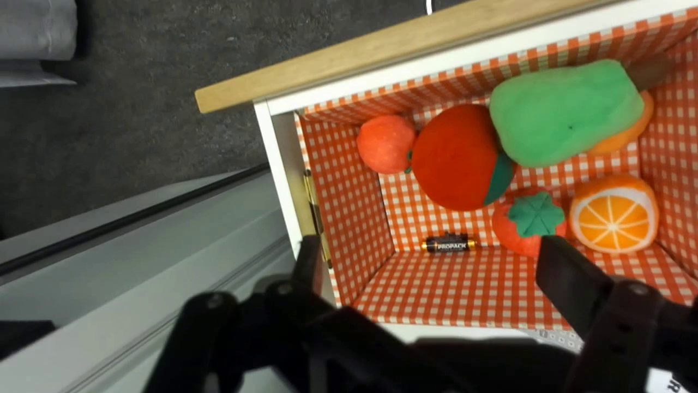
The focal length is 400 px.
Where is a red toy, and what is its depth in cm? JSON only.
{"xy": [455, 158], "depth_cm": 29.2}
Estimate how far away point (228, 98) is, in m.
0.30
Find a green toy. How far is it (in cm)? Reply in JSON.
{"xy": [567, 112], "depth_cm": 23.4}
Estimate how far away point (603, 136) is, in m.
0.24
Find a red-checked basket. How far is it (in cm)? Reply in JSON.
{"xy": [349, 207], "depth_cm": 36.0}
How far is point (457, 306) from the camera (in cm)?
31.4
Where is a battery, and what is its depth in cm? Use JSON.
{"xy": [449, 243], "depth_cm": 37.9}
